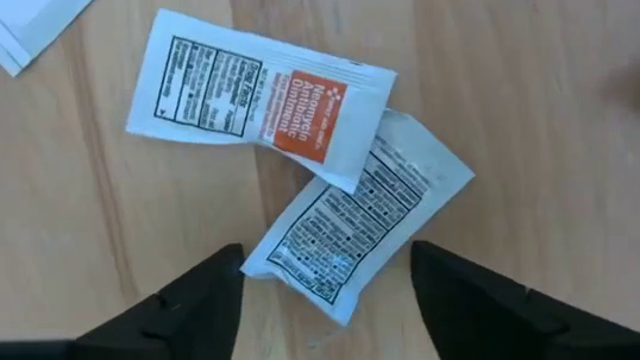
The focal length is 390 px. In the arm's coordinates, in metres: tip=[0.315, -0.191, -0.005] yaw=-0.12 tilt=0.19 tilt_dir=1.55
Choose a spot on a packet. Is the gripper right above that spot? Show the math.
Packet: pixel (236, 88)
Spot straight below the gripper: (324, 254)
Error right in the image: about -0.024 m
Error up in the image: about 0.045 m
Image right, in the arm's axes = (cos(yaw), sin(yaw)) = (cos(-0.12), sin(-0.12)) = (0.993, -0.120)
Image up, in the arm's axes = (-sin(yaw), cos(yaw)) = (0.120, 0.993)
Move = error right * image right + error up * image up = -0.024 * (0.993, -0.120) + 0.045 * (0.120, 0.993) = (-0.018, 0.048) m
Target = tip + move = (0.315, -0.191) + (-0.018, 0.048) = (0.297, -0.143) m
Length of the move = sqrt((-0.018)^2 + 0.048^2) = 0.051 m
Lined up (within 0.02 m)? 0.051 >= 0.02, so no
